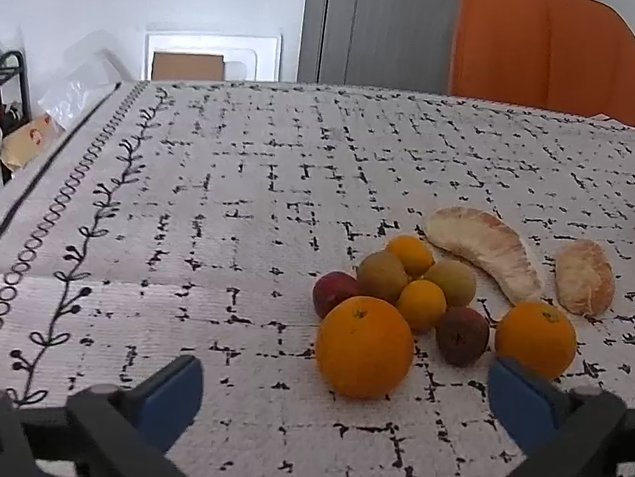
Query: Give me the width of the big orange at pixel (362,345), please.
Result: Approximately 0.040m.
Query: What distance separates the patterned cloth from the camera?
Result: Somewhere near 0.303m.
Query: Find the depth of the big orange at pixel (362,345).
Result: Somewhere near 0.203m.
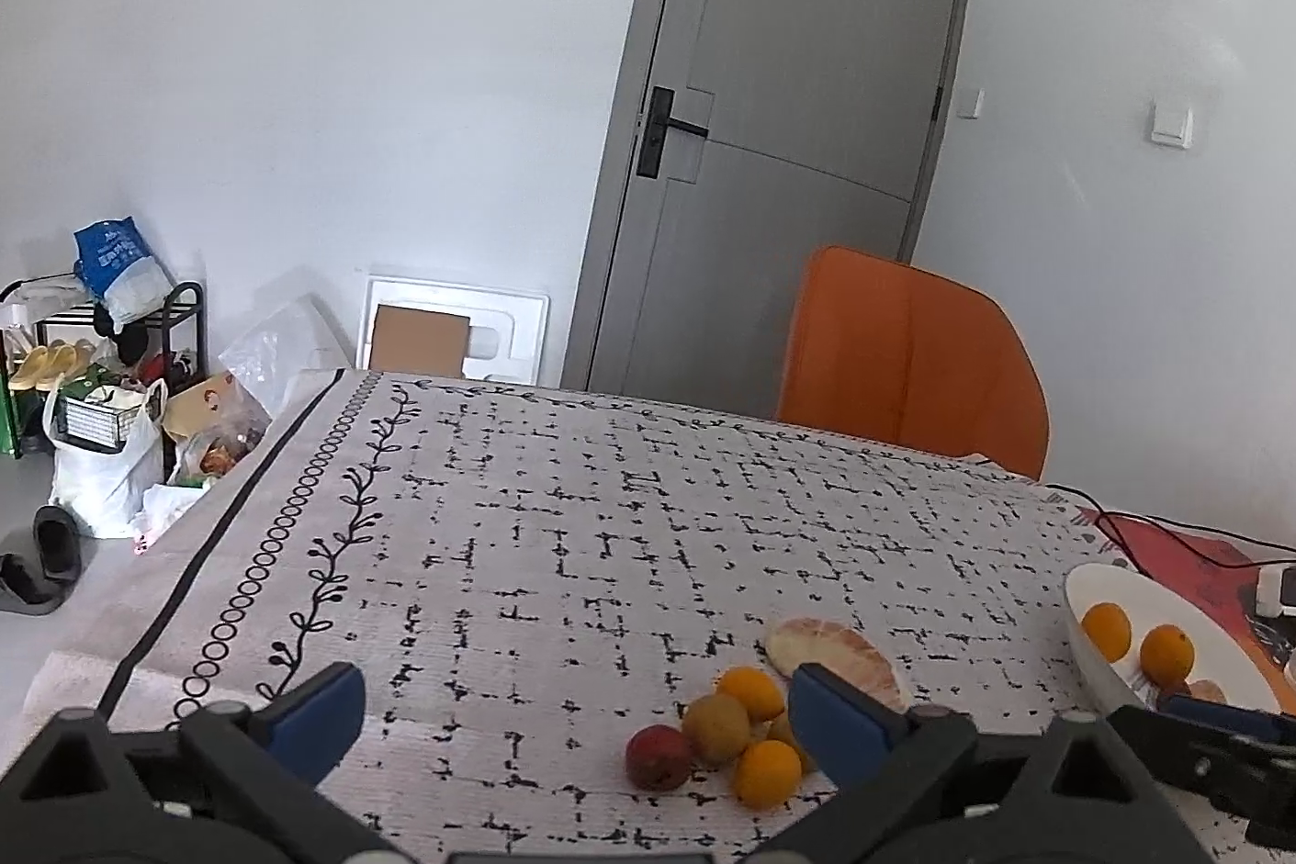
Query: Give me the width of the red fruit at pixel (659,758), please.
Result: Approximately 0.023m.
Query: What distance separates the red fruit at pixel (659,758) from the camera?
Result: Somewhere near 0.222m.
Query: Find the depth of the orange at pixel (1109,625).
Result: Somewhere near 0.319m.
